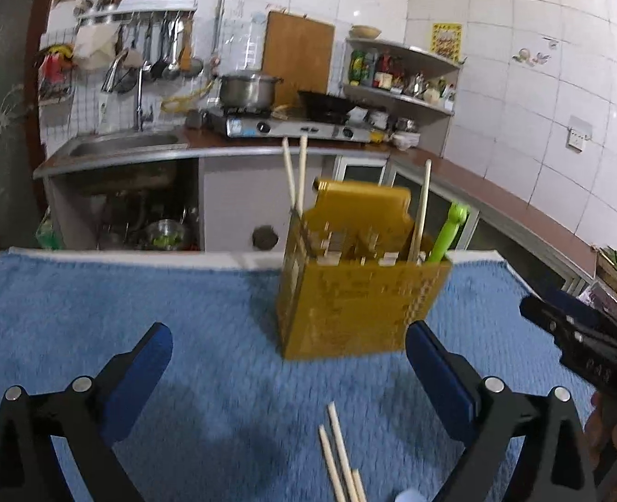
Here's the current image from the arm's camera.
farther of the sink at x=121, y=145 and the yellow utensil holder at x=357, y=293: sink
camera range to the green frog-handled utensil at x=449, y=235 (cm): 25
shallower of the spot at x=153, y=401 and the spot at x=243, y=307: spot at x=153, y=401
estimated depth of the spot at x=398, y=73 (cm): 150
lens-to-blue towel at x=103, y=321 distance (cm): 26
